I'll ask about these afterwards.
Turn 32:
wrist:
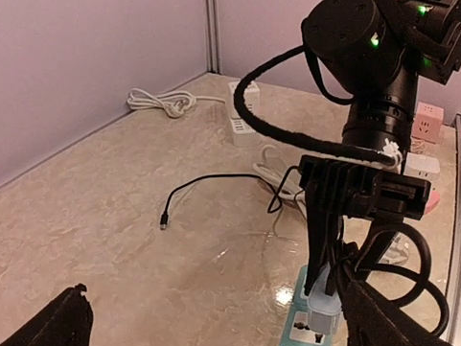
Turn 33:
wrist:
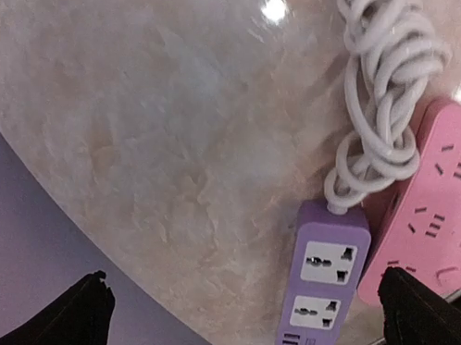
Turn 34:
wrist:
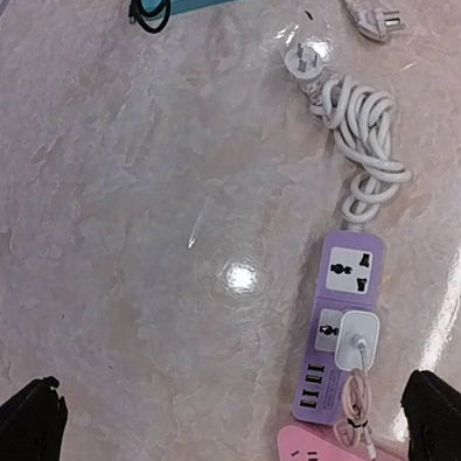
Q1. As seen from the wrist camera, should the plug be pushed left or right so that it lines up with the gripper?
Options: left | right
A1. left

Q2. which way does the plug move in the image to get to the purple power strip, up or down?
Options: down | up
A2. down

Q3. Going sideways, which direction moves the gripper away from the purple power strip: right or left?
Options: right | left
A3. left

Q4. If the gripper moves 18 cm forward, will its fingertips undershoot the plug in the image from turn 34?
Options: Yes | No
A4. Yes

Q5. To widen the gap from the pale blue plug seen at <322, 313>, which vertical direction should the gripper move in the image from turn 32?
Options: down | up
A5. up

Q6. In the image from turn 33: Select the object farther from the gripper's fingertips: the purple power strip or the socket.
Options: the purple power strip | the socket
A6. the socket

